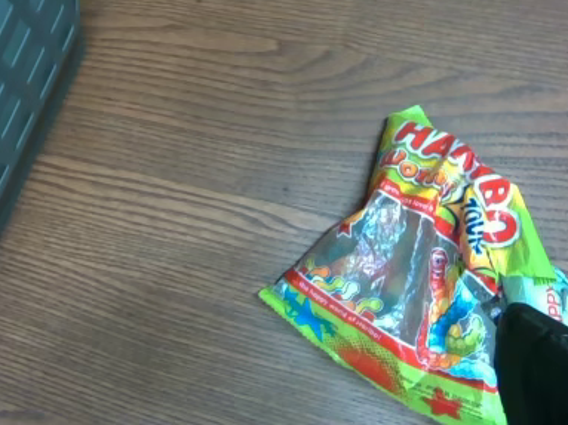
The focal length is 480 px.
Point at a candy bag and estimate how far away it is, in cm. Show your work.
Location: (387, 293)
Opposite edges: (367, 377), (509, 184)
Apparent span = sqrt((509 - 367)^2 + (377 - 184)^2) = 240 px
Physical span: about 13.4 cm
Depth = focal length * physical span / apparent span = 480 * 13.4 / 240 = 26.8 cm
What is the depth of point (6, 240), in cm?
33.4
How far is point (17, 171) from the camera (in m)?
0.329
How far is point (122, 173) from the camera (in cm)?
34.1
